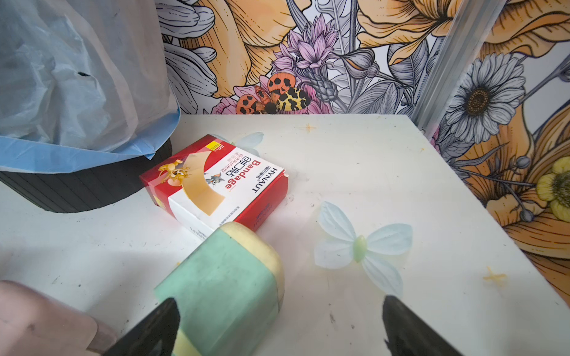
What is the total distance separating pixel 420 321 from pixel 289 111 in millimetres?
407

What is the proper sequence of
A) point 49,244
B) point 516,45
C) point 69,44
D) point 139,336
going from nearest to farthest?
point 139,336, point 69,44, point 49,244, point 516,45

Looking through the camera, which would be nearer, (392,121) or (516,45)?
(516,45)

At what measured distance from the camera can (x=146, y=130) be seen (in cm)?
24.5

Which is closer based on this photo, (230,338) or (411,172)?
(230,338)

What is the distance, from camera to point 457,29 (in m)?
0.351

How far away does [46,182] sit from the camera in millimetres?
207

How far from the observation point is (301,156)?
1.059 ft

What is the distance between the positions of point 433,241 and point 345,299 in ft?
0.388

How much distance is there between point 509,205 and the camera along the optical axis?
290mm

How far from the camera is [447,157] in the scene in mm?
397

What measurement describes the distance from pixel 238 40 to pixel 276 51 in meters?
0.067

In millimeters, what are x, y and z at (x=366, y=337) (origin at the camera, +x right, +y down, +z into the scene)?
(65, 118, 159)

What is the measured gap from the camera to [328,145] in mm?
344

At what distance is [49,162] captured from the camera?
185 mm

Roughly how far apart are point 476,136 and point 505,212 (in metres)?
0.119

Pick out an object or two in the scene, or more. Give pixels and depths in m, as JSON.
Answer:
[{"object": "pink sharpener", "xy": [38, 320], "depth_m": 0.101}, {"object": "mint sharpener", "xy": [223, 282], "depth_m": 0.111}]

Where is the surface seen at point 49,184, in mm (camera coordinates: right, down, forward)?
(-249, 6, 210)
